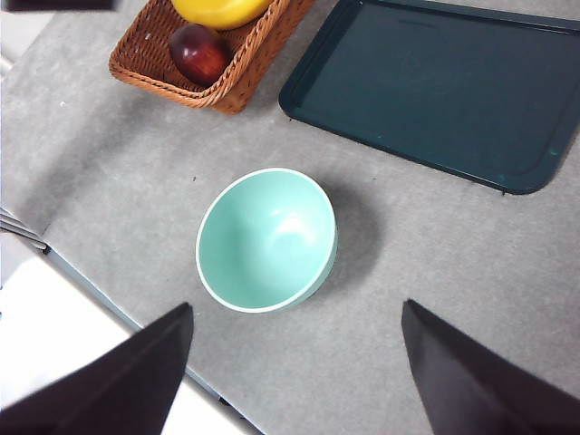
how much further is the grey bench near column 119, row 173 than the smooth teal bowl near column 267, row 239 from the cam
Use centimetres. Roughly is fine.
11 centimetres
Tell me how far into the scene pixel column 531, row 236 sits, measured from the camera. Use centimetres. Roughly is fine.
30 centimetres
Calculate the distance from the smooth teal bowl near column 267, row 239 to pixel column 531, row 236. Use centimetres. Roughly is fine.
21 centimetres
